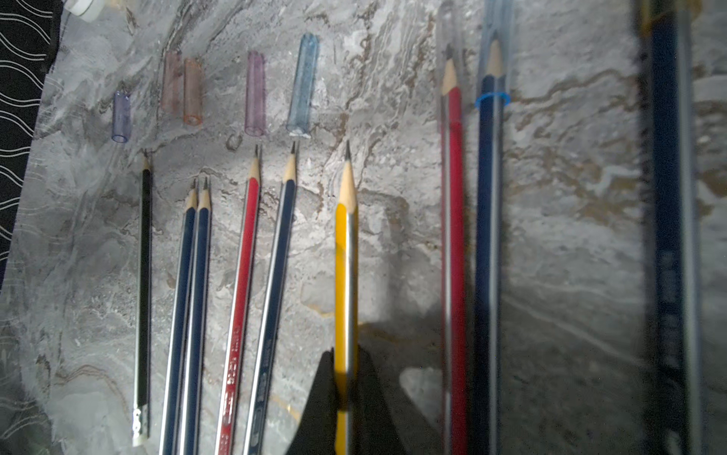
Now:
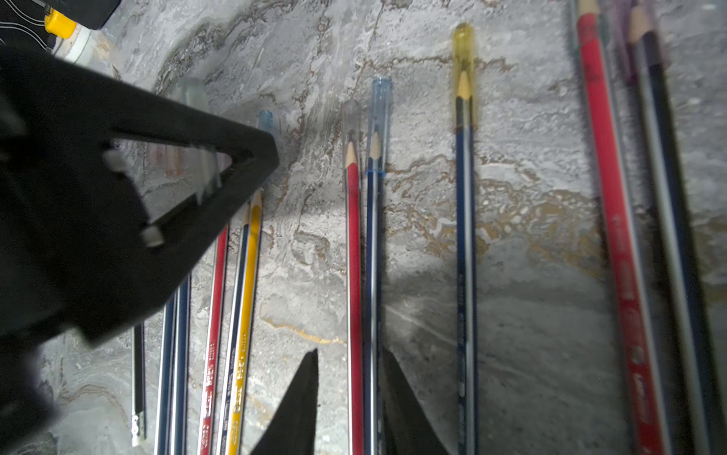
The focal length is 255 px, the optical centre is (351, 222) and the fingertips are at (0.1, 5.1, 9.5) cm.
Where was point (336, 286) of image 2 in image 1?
[419, 265]
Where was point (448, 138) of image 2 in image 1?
[624, 45]
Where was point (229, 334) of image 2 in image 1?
[261, 320]
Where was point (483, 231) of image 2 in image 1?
[700, 186]
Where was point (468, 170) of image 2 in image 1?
[684, 80]
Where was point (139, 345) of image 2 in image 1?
[145, 325]
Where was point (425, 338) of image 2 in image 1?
[578, 349]
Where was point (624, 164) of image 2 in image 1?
out of view
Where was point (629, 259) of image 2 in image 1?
out of view
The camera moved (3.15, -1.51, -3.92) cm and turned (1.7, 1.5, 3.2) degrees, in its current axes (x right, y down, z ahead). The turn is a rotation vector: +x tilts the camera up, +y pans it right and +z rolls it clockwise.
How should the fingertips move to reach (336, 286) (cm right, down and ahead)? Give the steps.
Match in image 1: (419, 265)
Lens distortion: small
Without the rotation = (419, 265) rotated by (-1.7, -1.5, -3.2) degrees = (415, 269)
Disparity in x = 415 - 336 = 79 px
Pixels from centre = 415 - 351 = 64 px
Depth = (focal length * move right - pixels from centre * move ahead) / disparity = (255 * 3.15 - 64 * (-3.92)) / 79 = (803.25 - (-250.88)) / 79 = 1054.13 / 79 = 13.3 cm
Right of the camera ~ -0.8 cm
Down from the camera ~ 3.1 cm
From the fingertips = (right, down, depth) - fingertips = (-0.8, 3.1, 13.3) - (0.1, 5.1, 9.5) = (-0.9, -2.0, 3.8) cm
If I closed now, would that point be between the fingertips? no
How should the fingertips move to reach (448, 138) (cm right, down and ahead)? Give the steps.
Match in image 1: (624, 45)
Lens distortion: small
Without the rotation = (624, 45) rotated by (-1.7, -1.5, -3.2) degrees = (595, 46)
Disparity in x = 595 - 448 = 147 px
Pixels from centre = 595 - 351 = 244 px
Depth = (focal length * move right - pixels from centre * move ahead) / disparity = (255 * 3.15 - 244 * (-3.92)) / 147 = (803.25 - (-956.48)) / 147 = 1759.73 / 147 = 12.0 cm
Right of the camera ~ 4.6 cm
Down from the camera ~ -3.7 cm
From the fingertips = (right, down, depth) - fingertips = (4.6, -3.7, 12.0) - (0.1, 5.1, 9.5) = (4.5, -8.8, 2.5) cm
If I closed now, would that point be between the fingertips? no
